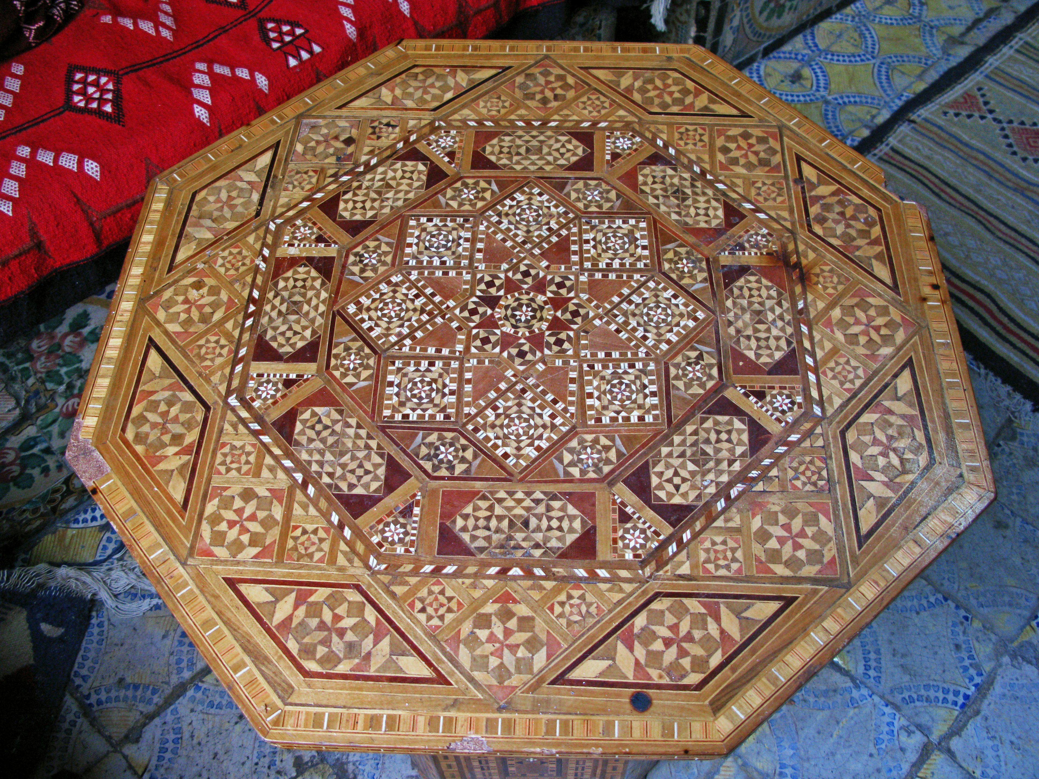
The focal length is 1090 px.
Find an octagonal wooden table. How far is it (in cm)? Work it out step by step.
Location: (531, 403)
Edges: (82, 415), (967, 390)
Apparent span = √((967 − 82)² + (415 − 390)²) = 885 px
True span ≈ 49.0 cm
Distance = focal length × true span ÷ apparent span = 1090 × 49.0 ÷ 885 = 60.4 cm
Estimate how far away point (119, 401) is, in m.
0.609
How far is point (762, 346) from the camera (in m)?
0.622
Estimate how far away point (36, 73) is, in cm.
76.1
